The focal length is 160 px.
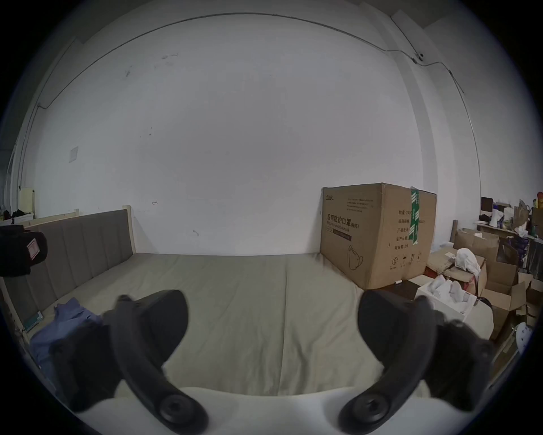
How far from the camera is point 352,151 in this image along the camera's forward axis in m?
1.132

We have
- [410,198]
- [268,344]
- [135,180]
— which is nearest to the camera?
[268,344]

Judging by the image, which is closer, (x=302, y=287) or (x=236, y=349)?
(x=236, y=349)

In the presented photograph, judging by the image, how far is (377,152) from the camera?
1149 millimetres

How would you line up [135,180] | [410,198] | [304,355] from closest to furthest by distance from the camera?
1. [304,355]
2. [410,198]
3. [135,180]

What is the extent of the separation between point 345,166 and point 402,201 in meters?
0.663

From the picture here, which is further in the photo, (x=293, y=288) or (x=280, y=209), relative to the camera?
(x=280, y=209)

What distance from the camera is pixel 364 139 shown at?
112.5cm

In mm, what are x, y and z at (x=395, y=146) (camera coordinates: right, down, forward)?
(1198, -689, 1154)

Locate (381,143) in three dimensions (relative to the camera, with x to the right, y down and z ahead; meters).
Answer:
(0.997, -0.675, 1.140)

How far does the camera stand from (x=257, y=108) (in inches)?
39.92

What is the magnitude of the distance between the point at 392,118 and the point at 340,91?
2.039 ft

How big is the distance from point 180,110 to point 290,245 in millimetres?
1367

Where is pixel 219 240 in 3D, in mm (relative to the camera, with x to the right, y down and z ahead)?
(-371, 160, 1100)

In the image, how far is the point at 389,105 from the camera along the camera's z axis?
3.577 feet

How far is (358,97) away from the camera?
1.065 metres

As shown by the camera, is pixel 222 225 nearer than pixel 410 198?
No

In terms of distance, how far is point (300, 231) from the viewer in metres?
1.173

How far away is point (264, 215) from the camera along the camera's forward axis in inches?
44.17

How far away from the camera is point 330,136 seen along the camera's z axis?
1100mm

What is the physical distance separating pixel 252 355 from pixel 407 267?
0.833 meters

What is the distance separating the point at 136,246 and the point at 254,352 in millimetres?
1268

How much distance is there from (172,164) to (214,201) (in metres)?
0.433
